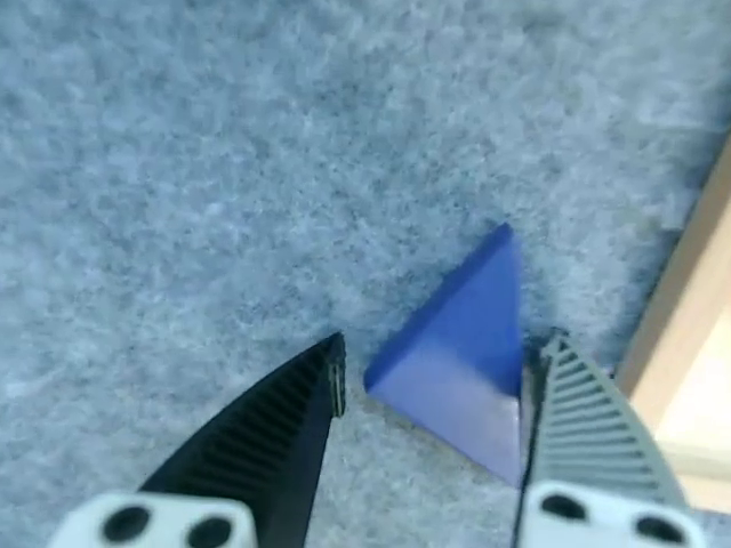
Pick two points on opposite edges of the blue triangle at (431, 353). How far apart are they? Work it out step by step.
True size ≈ 3.1 cm
Opposite edges: (378, 353), (522, 354)
Size in the image = sqrt((522 - 378)^2 + (354 - 353)^2) = 144 px
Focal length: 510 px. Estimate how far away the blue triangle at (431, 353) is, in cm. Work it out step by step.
Distance from the camera = focal length * true size / size in the image = 510 * 3.1 / 144 = 11.0 cm
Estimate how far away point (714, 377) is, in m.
0.117
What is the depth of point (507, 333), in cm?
11.0
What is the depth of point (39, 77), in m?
0.096
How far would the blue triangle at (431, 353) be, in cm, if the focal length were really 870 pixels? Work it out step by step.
Distance from the camera = focal length * true size / size in the image = 870 * 3.1 / 144 = 18.7 cm
